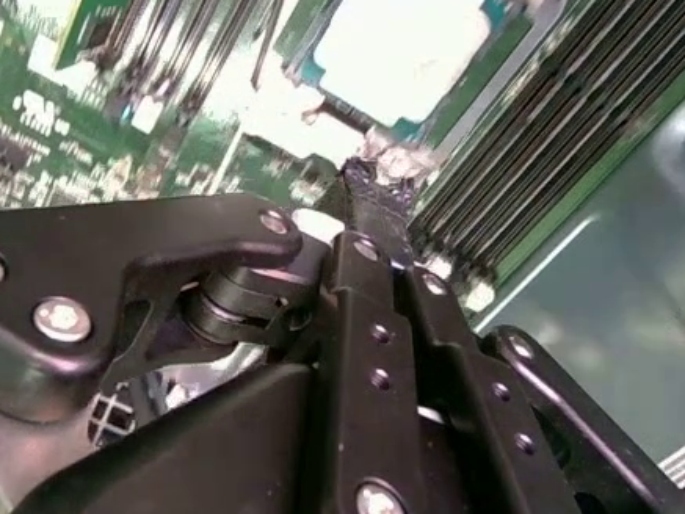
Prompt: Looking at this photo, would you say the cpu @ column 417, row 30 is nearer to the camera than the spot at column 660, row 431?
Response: no

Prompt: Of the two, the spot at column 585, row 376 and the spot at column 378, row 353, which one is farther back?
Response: The spot at column 585, row 376, I'd say.

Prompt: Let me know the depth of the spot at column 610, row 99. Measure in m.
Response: Somewhere near 0.206 m.

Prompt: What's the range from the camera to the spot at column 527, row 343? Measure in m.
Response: Estimated at 0.123 m.

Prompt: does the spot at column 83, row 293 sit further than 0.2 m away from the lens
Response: no

